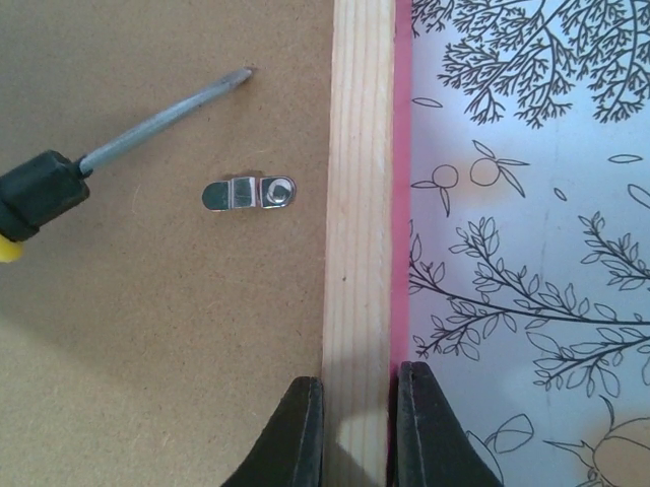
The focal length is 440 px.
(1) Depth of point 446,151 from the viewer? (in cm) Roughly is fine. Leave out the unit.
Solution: 11
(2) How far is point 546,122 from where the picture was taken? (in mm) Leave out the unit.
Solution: 98
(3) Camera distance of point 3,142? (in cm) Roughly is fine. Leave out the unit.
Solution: 15
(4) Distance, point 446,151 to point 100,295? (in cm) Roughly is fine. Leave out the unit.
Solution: 10
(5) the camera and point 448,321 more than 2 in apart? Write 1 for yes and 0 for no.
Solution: 1
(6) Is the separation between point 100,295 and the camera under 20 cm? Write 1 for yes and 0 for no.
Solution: 1
